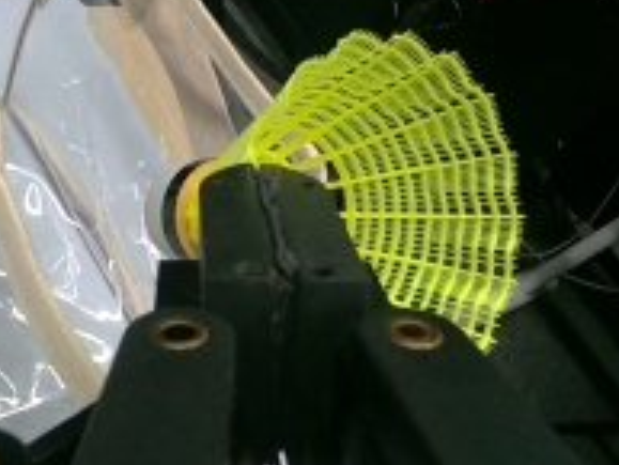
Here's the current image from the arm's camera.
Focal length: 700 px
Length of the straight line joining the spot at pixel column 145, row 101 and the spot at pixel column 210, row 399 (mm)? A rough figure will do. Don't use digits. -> four hundred sixty-eight millimetres
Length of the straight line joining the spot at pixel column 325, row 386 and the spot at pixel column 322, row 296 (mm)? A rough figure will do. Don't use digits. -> eleven millimetres
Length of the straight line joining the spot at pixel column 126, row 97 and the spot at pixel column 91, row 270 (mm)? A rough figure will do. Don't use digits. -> one hundred fifty-four millimetres
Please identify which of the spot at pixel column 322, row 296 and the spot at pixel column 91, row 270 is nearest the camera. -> the spot at pixel column 322, row 296
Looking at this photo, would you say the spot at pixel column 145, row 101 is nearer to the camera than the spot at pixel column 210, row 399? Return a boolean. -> false
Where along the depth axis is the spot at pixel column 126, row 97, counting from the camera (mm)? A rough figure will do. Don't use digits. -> four hundred ninety-six millimetres
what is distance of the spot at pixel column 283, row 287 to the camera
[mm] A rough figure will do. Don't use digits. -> eighty-four millimetres
